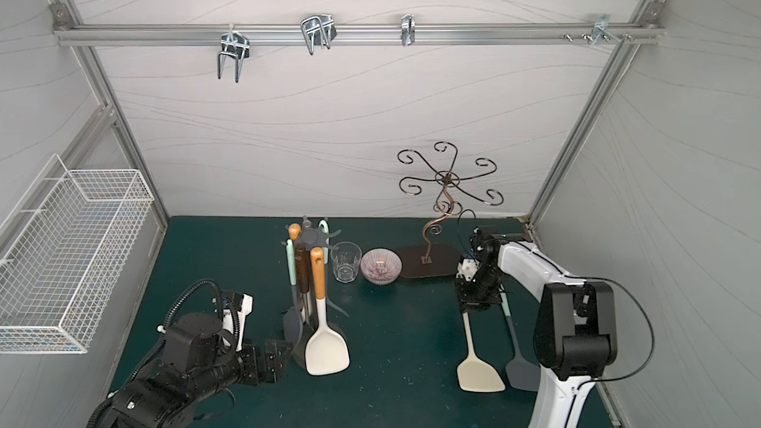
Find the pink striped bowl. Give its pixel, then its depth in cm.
(381, 266), 110.1 cm
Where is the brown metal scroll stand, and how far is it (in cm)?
(426, 260), 111.1 cm
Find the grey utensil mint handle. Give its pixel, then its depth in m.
(292, 315), 0.885 m
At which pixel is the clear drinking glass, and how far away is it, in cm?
(345, 255), 108.5 cm
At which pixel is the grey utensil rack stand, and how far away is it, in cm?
(312, 238), 64.8 cm
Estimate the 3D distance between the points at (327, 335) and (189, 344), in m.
0.36
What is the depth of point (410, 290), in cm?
109.1
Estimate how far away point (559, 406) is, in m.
0.59
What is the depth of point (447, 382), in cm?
90.3
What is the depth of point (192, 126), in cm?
101.0
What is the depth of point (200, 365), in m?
0.52
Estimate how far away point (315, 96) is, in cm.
95.4
